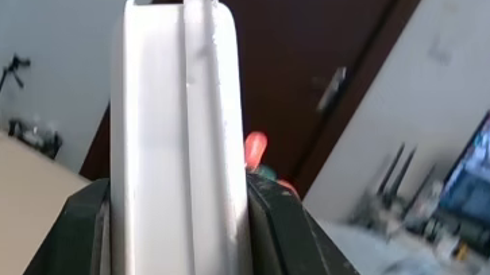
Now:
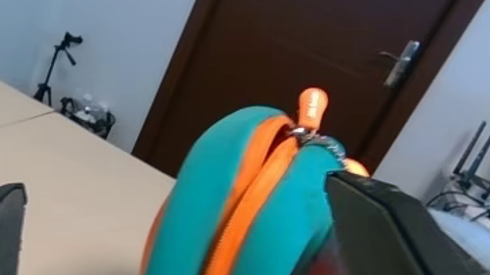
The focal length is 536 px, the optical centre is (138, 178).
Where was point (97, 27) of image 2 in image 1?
[44, 50]
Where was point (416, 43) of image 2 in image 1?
[343, 71]
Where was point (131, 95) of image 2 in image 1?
[78, 118]
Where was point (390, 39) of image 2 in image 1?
[320, 66]
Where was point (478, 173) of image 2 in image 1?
[399, 191]
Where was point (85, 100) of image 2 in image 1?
[33, 121]
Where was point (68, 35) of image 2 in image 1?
[16, 58]
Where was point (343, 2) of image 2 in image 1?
[277, 33]
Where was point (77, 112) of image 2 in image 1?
[25, 133]
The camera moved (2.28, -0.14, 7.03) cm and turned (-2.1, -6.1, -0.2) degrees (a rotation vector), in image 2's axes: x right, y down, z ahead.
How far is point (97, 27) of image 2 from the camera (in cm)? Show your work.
Match in image 1: (44, 50)
Lens distortion: small
With the camera's turn undone = (44, 50) rotated by (2.1, 6.1, 0.2) degrees = (102, 31)
Shift in x = 102 - 97 = 5 px, too small to triangulate
Depth by eye ≈ 258.8 cm
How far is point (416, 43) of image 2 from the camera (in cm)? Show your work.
Match in image 1: (343, 71)
Lens distortion: small
With the camera's turn undone = (343, 71) rotated by (2.1, 6.1, 0.2) degrees = (414, 45)
Shift in x = 414 - 416 = -2 px, too small to triangulate
Depth by eye ≈ 211.5 cm
